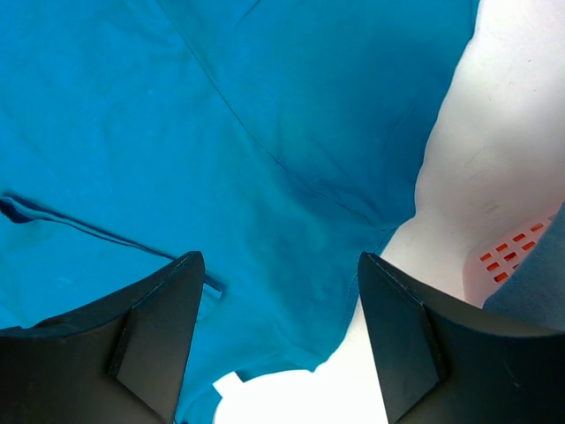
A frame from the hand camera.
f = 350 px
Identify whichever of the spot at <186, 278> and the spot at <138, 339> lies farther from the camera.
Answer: The spot at <186, 278>
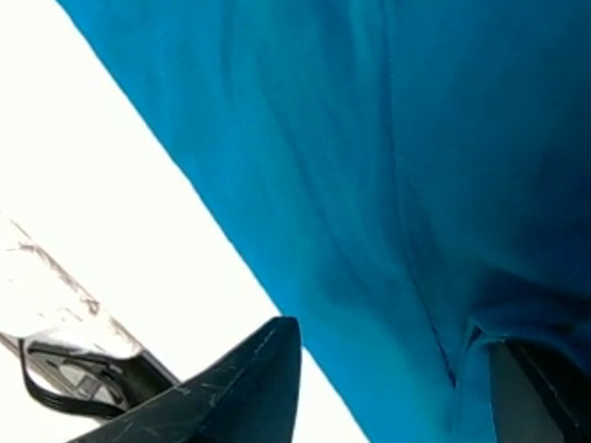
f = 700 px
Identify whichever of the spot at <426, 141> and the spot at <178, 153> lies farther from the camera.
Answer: The spot at <178, 153>
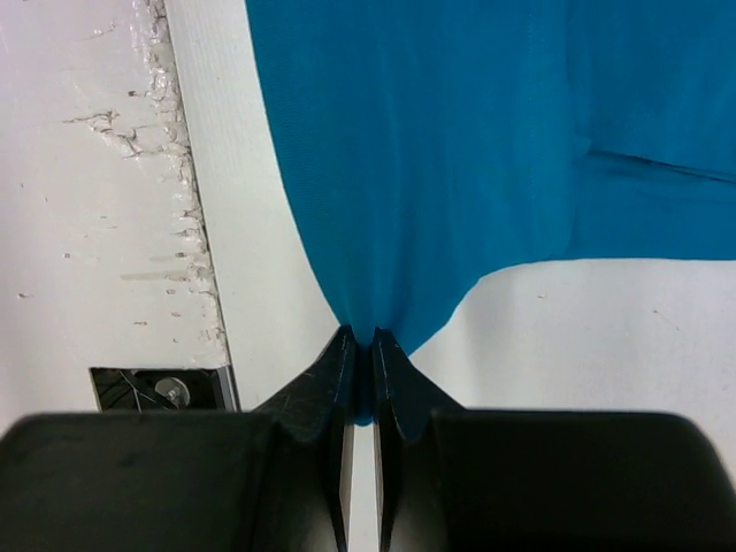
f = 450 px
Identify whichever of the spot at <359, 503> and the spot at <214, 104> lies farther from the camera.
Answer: The spot at <359, 503>
